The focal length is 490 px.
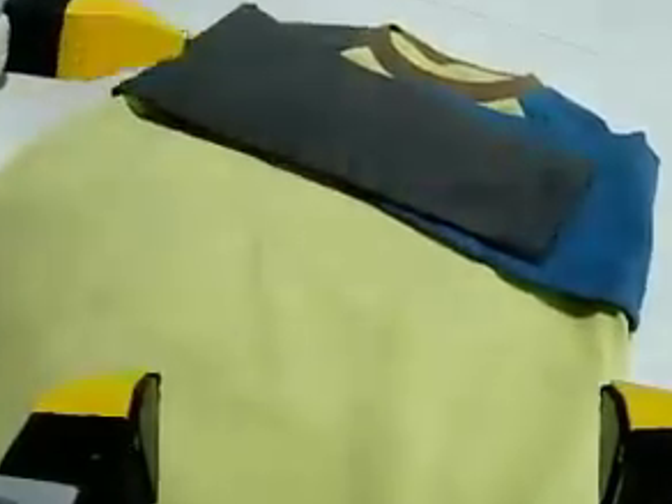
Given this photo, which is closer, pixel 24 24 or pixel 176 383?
pixel 24 24

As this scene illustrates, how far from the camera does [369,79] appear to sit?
1.029 ft

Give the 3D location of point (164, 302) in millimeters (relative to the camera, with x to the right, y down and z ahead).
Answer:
(-77, 25, 209)

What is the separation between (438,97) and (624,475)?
10.67 inches

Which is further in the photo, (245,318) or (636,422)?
(245,318)

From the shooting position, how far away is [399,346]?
0.199 meters

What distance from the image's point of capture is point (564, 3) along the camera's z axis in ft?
1.451

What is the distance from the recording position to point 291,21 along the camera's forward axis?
38.0 cm

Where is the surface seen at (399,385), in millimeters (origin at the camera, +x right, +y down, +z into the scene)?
(24, 54, 187)

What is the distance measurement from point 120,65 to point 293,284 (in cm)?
11.8

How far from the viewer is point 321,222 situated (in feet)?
0.789

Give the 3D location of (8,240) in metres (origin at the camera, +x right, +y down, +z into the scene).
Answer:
(-0.181, 0.002, 0.225)

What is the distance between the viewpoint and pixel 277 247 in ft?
0.755

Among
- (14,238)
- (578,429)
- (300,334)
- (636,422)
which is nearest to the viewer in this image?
(636,422)

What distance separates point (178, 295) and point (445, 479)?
135 millimetres

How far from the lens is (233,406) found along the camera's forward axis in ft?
0.594

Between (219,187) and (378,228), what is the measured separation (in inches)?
3.45

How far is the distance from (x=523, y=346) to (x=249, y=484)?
0.407 ft

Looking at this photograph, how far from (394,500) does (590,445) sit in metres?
0.078

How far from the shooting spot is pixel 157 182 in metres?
0.255

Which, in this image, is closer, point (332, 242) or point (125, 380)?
point (125, 380)

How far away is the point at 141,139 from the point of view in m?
0.277

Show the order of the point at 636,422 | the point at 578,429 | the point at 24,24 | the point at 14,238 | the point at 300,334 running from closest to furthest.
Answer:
the point at 636,422 < the point at 24,24 < the point at 578,429 < the point at 300,334 < the point at 14,238
